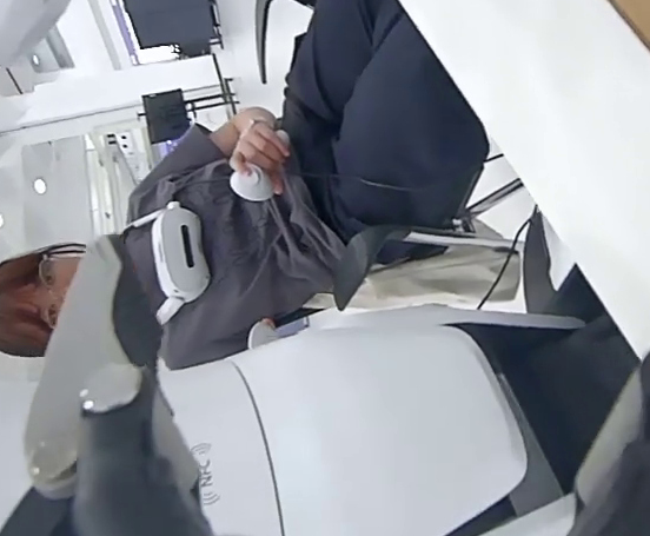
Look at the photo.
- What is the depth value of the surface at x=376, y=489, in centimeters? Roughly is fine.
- 39 centimeters from the camera.
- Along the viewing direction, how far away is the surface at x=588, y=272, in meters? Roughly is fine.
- Its depth is about 0.31 meters.
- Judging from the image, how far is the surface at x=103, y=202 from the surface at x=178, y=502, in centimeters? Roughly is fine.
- Approximately 599 centimeters.
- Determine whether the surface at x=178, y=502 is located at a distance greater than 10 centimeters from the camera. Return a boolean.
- False
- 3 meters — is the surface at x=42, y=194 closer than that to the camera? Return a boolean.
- False
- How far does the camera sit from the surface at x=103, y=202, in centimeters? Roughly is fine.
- It's 564 centimeters away.
